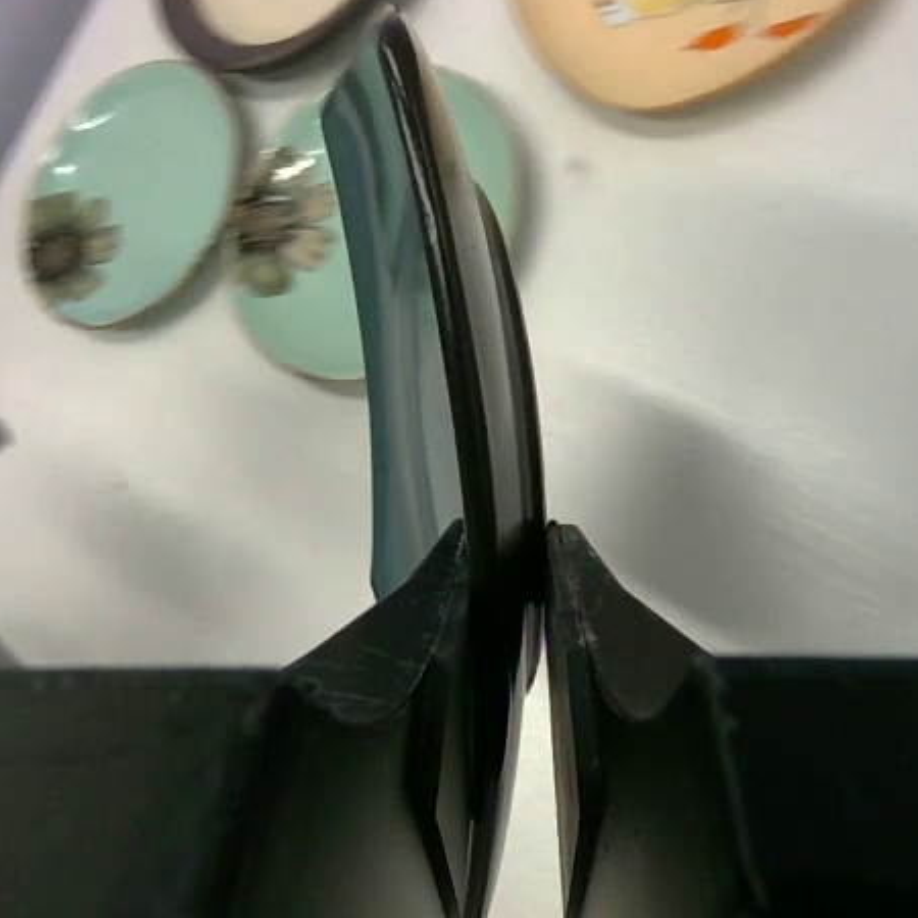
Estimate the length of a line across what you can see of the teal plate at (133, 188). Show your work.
Actual size ~ 19.6 cm
Edge pixels: (49, 308), (214, 80)
Apparent size = sqrt((214 - 49)**2 + (308 - 80)**2) = 281 px
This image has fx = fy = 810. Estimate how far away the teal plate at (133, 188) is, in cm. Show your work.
Depth = focal length * actual size / apparent size = 810 * 19.6 / 281 = 56.5 cm
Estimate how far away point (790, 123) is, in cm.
39.9
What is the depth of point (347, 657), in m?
0.08
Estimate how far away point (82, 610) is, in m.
0.51
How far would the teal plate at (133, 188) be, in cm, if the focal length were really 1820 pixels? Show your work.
Depth = focal length * actual size / apparent size = 1820 * 19.6 / 281 = 126.9 cm
